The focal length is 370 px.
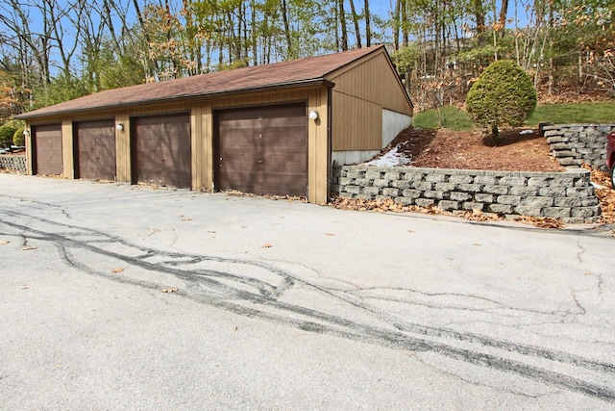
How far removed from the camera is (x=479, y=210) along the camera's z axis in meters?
6.83

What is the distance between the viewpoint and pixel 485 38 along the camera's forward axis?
16.5 meters

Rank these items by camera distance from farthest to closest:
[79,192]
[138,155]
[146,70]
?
[146,70] > [138,155] > [79,192]

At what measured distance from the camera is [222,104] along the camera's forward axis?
984 cm

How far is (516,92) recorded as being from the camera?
9.02m

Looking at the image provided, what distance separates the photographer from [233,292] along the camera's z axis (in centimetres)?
318

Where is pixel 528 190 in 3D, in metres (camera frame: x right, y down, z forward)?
(3.81, -0.27, 6.44)

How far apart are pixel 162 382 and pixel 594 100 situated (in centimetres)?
1614

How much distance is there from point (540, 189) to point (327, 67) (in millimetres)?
5394

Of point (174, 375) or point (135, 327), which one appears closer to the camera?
point (174, 375)

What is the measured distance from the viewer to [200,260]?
13.3ft

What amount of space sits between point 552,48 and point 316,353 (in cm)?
1728

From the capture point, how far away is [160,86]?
14.5 meters

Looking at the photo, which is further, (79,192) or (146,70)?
(146,70)

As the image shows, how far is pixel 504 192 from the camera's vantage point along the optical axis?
6641 mm

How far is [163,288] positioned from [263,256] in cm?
124

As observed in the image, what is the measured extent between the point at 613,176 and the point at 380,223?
209 inches

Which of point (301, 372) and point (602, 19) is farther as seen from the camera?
point (602, 19)

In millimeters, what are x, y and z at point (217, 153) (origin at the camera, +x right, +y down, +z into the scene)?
(-2460, -1421, 10219)

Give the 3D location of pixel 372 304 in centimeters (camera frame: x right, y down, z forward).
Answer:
(51, 78, 293)

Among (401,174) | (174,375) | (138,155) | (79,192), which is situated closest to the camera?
(174,375)

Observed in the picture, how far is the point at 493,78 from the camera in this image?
30.3ft

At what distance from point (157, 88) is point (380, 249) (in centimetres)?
1260
